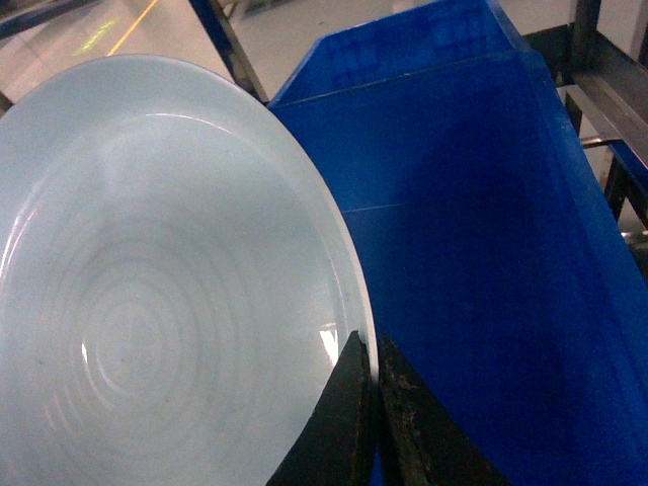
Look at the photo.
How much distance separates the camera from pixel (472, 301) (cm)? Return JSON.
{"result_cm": 39.1}
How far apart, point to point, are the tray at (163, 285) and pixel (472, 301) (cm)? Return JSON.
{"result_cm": 32.4}
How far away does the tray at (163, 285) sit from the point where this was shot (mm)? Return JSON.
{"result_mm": 133}
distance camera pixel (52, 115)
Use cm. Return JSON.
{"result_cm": 13.3}
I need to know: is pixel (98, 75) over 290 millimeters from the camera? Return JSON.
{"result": false}
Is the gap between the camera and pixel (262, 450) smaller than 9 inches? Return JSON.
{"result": true}
